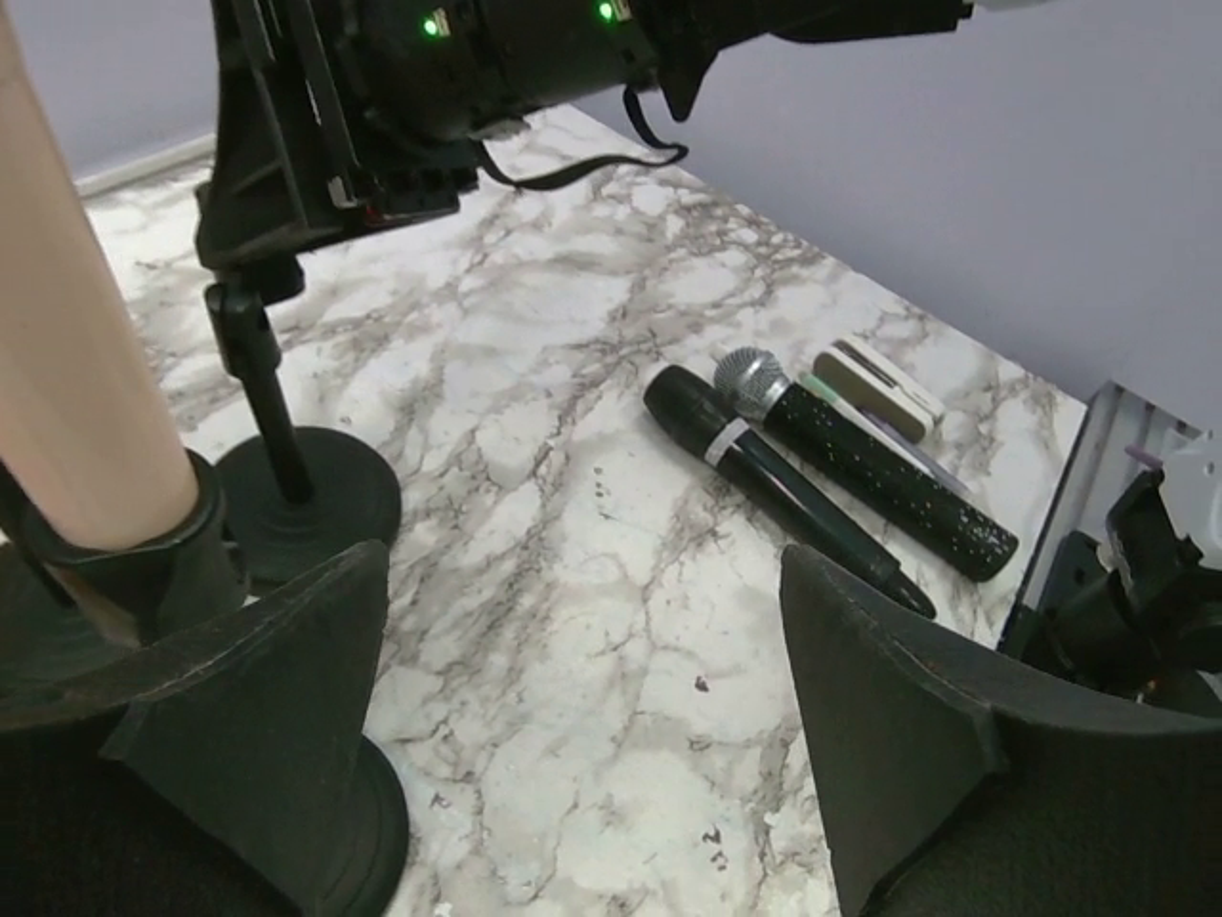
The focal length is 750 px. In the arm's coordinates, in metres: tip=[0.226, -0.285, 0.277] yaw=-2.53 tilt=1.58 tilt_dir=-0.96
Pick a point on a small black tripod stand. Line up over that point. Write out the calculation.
Small black tripod stand: at (312, 495)
Going straight down, the gripper lands at: (486, 868)
Error right in the picture ≈ -0.120 m
Error up in the picture ≈ 0.178 m
Picture right, in the arm's axes = (cos(yaw), sin(yaw)) = (cos(-2.53), sin(-2.53)) = (-0.819, -0.574)
Picture up, in the arm's axes = (-sin(yaw), cos(yaw)) = (0.574, -0.819)
Move = error right · picture right + error up · picture up = -0.120 · (-0.819, -0.574) + 0.178 · (0.574, -0.819) = (0.200, -0.077) m
New position = tip + move = (0.226, -0.285) + (0.200, -0.077) = (0.426, -0.362) m
Distance to move = √(0.200² + (-0.077)²) = 0.214 m
Lined up to begin with (within 0.02 m)? 0.214 ≥ 0.02, so no
